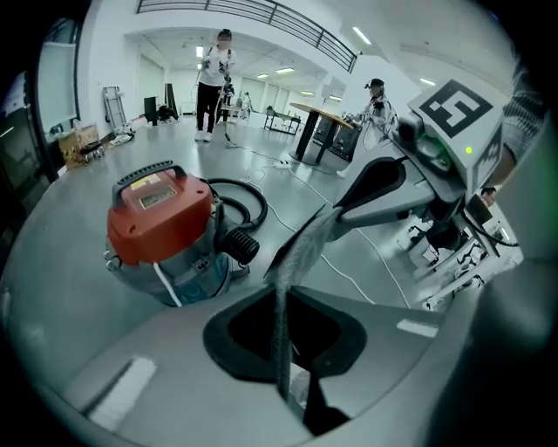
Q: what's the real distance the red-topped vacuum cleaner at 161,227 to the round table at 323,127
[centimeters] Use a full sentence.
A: Going straight from the red-topped vacuum cleaner at 161,227 to the round table at 323,127 covers 474.4 cm.
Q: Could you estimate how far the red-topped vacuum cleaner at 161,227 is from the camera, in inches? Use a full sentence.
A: From where the picture was taken, the red-topped vacuum cleaner at 161,227 is about 5.7 in away.
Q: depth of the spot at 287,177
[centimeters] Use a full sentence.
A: From the lens, the spot at 287,177 is about 133.5 cm away.
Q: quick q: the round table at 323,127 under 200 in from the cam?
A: yes
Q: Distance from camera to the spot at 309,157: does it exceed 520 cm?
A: no
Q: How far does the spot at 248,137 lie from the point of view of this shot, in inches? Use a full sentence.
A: Relative to the camera, the spot at 248,137 sits at a depth of 87.3 in.
